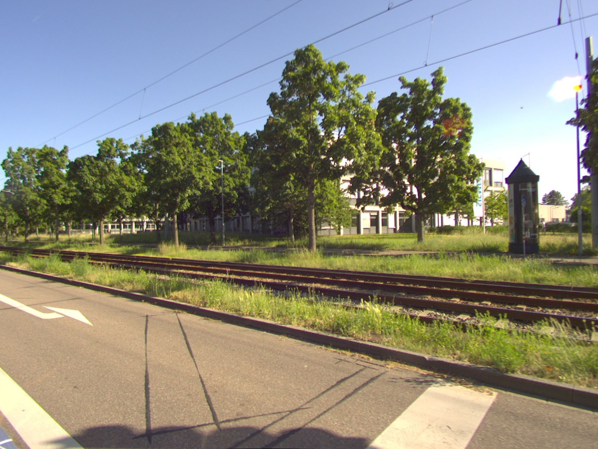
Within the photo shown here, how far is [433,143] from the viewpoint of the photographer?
87.0 feet

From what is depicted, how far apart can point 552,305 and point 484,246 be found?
1712 centimetres

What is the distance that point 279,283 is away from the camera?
38.3 feet

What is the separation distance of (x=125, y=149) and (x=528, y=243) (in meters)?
30.6

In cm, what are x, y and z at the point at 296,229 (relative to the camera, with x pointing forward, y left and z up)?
(4339, 31, -64)

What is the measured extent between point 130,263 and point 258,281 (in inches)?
406

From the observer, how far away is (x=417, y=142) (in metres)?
30.4

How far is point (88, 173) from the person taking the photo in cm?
2953

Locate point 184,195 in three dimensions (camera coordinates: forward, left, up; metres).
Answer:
(21.98, 6.91, 1.71)

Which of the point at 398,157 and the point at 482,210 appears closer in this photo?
the point at 398,157

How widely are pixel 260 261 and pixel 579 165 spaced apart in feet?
57.7

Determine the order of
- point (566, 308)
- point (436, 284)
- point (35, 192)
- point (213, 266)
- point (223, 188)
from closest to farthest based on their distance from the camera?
point (566, 308)
point (436, 284)
point (213, 266)
point (223, 188)
point (35, 192)

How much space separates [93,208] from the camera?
96.7ft

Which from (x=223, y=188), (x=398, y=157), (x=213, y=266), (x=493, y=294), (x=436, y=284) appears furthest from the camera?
(x=223, y=188)

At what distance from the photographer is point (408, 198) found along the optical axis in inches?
1251

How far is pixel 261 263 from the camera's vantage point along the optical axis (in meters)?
16.7

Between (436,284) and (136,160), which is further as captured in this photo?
(136,160)

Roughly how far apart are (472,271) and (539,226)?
44.4 feet

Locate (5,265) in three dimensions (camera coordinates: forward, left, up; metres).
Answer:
(15.62, 13.05, -1.78)

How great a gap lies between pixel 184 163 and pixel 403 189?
15.6m

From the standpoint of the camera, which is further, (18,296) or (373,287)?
(373,287)

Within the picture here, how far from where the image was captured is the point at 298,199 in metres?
32.5

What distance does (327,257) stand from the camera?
17208 millimetres
